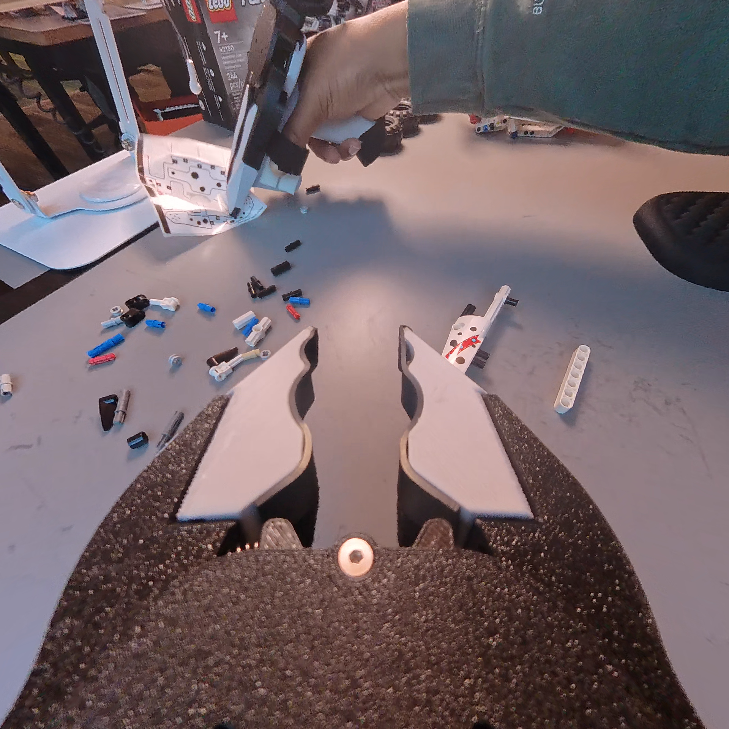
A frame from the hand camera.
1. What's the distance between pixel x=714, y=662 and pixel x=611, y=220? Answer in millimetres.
About 335 millimetres.
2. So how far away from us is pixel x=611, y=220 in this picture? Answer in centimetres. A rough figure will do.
30 centimetres.
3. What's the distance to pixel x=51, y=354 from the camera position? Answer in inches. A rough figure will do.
I'd estimate 9 inches.
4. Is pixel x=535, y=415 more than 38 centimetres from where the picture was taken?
nope
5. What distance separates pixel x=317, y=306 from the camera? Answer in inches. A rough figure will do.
It's about 10 inches away.
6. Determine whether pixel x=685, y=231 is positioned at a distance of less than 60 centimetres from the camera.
yep
